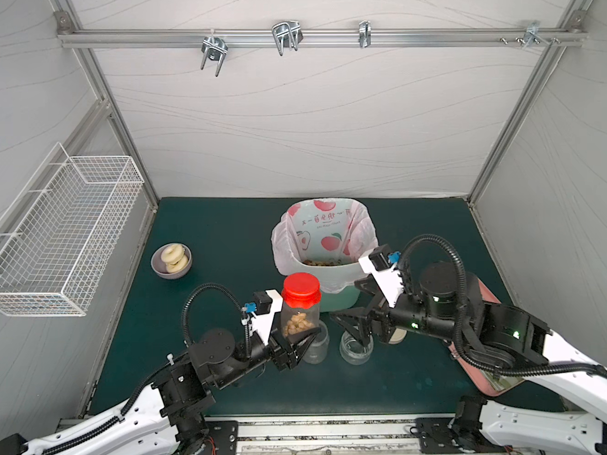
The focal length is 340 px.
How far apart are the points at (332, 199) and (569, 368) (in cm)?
58.1
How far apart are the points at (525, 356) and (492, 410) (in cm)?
29.5
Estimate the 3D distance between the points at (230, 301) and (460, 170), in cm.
97.8
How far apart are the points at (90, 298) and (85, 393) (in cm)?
41.2
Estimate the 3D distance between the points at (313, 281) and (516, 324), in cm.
31.7
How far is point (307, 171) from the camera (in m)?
1.191
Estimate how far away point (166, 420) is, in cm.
52.0
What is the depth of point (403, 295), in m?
0.545
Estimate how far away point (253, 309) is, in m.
0.571
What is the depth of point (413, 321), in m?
0.514
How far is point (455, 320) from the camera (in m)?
0.455
